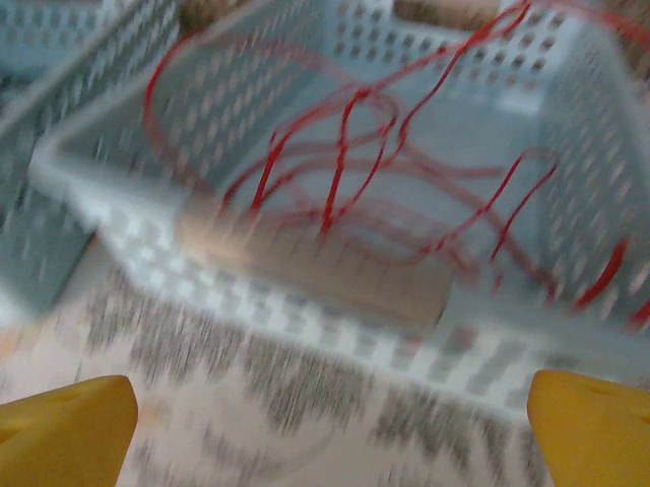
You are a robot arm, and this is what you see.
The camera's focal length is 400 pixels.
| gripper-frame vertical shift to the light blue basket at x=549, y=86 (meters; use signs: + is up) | 0.053 |
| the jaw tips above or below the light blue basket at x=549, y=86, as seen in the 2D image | below |
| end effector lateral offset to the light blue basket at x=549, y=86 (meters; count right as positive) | 0.175 |
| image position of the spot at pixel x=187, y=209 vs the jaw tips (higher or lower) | higher |
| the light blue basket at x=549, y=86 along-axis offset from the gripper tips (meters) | 0.260 |
